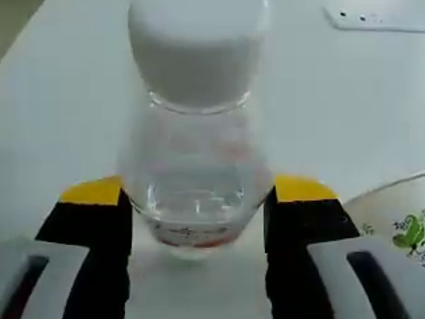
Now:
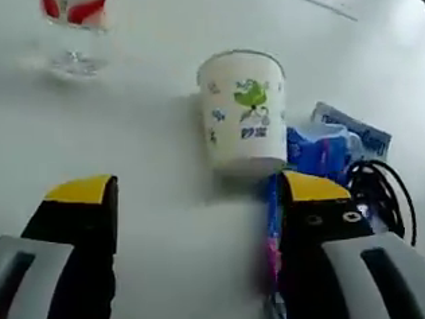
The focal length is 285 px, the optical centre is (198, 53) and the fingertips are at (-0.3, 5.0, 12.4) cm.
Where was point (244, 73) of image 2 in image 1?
[400, 210]
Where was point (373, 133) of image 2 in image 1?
out of view
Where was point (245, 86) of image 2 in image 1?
[404, 226]
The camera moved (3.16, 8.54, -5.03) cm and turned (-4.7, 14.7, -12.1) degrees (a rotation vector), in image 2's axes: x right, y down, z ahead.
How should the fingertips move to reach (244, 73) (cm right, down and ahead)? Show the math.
In image 1: (400, 210)
Lens distortion: too large to triangulate
Estimated depth ≈ 19.7 cm
Right of the camera = (x - centre x) · depth / focal length = (244 - 198) · 19.7 / 285 = 3.2 cm
Down from the camera = (y - centre y) · depth / focal length = (73 - 53) · 19.7 / 285 = 1.4 cm
From the fingertips = (right, down, depth) - fingertips = (3.2, 1.4, 19.7) - (-0.3, 5.0, 12.4) = (3.5, -3.6, 7.3) cm
Would closing now pinch that exact spot? no
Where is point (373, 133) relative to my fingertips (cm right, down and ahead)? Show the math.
In image 1: out of view, so can't triangulate
Estimated depth ≈ 24.7 cm
Right of the camera ≈ 18.2 cm
Down from the camera ≈ 8.4 cm
From the fingertips = (right, down, depth) - fingertips = (18.2, 8.4, 24.7) - (-0.3, 5.0, 12.4) = (18.5, 3.4, 12.3) cm
Would closing now pinch that exact spot? no
